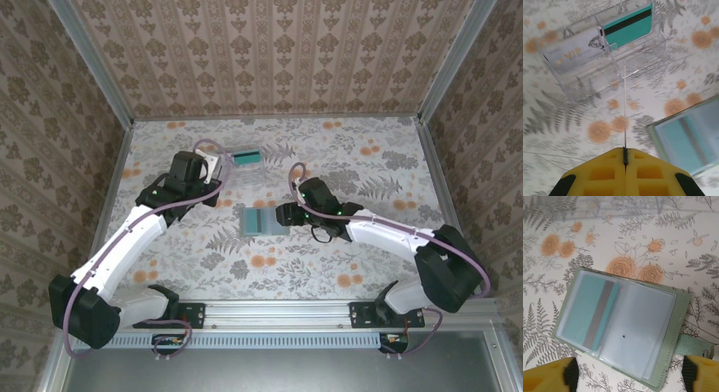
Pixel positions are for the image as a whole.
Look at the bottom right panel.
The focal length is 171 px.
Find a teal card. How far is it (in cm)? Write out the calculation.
Pixel: (590, 313)
Edge pixels: (578, 343), (602, 278)
Apparent size = √((602 − 578)² + (343 − 278)²) = 69 px
True size ≈ 8.7 cm
Distance from the camera = focal length × true size ÷ apparent size = 171 × 8.7 ÷ 69 = 21.6 cm
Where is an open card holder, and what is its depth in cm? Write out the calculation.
Pixel: (623, 330)
Edge pixels: (613, 368), (657, 285)
Apparent size = √((657 − 613)² + (368 − 285)²) = 94 px
True size ≈ 10.6 cm
Distance from the camera = focal length × true size ÷ apparent size = 171 × 10.6 ÷ 94 = 19.3 cm
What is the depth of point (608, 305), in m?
0.206
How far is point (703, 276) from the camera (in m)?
0.180
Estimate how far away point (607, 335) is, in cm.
19.8
